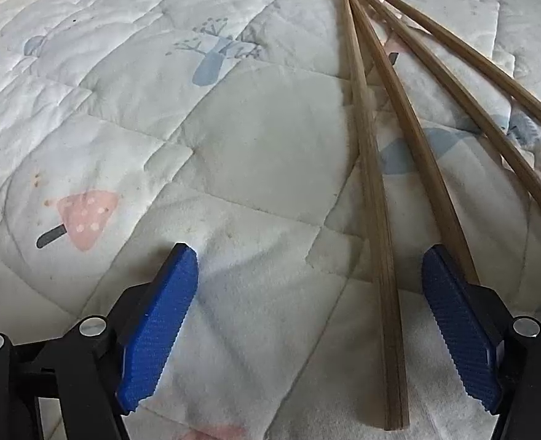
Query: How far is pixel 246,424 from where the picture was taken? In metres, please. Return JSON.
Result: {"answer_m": 0.100}
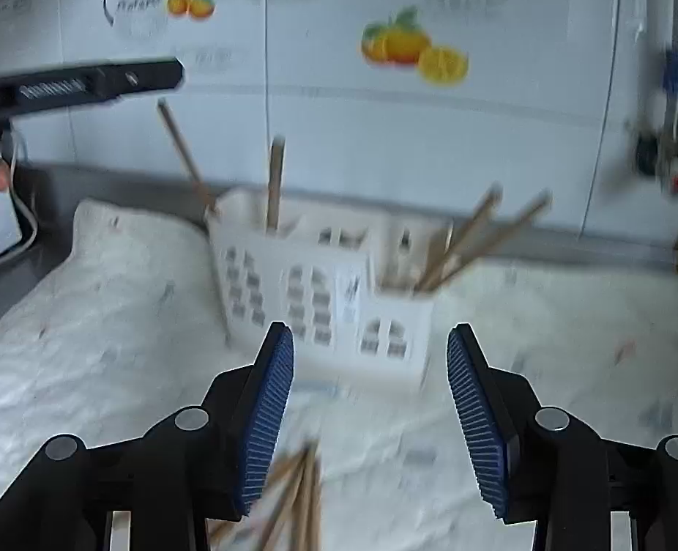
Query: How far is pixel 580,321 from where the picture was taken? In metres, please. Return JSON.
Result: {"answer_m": 0.408}
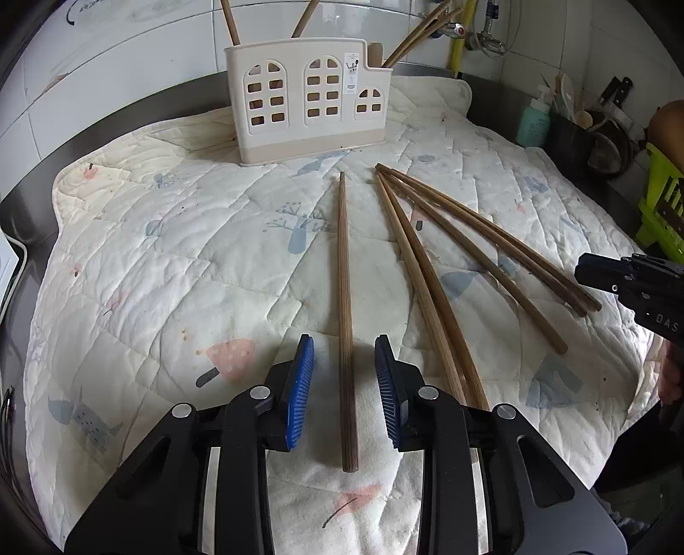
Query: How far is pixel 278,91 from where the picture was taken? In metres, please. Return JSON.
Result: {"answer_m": 0.217}
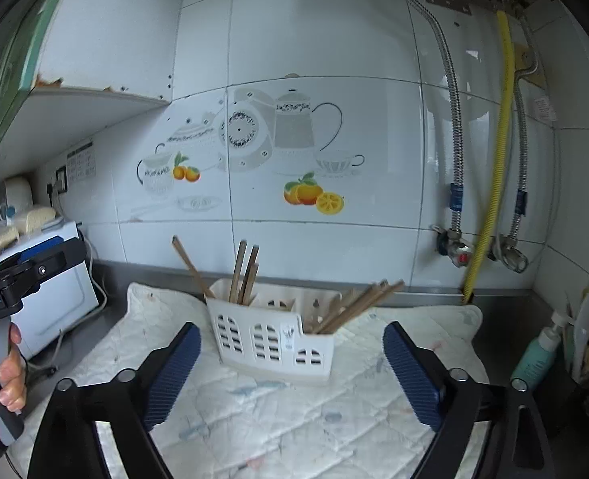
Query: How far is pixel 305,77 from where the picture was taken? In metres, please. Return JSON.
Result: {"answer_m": 0.346}
